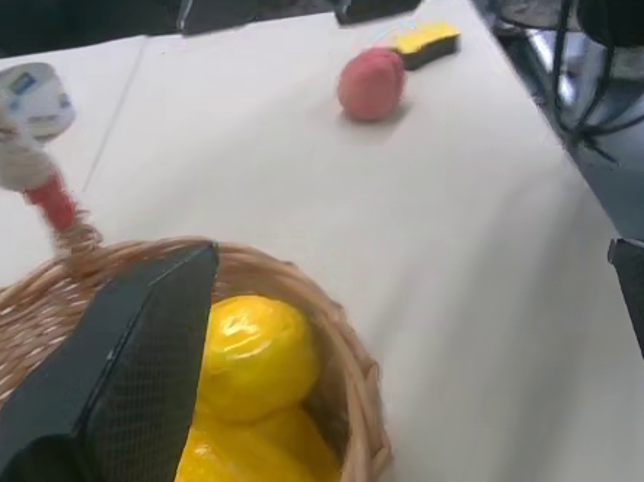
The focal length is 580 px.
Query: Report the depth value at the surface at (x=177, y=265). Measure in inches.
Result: ~3.4 in.
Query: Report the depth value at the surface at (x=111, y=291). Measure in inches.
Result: ~3.1 in.
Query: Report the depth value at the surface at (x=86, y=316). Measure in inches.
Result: ~2.9 in.
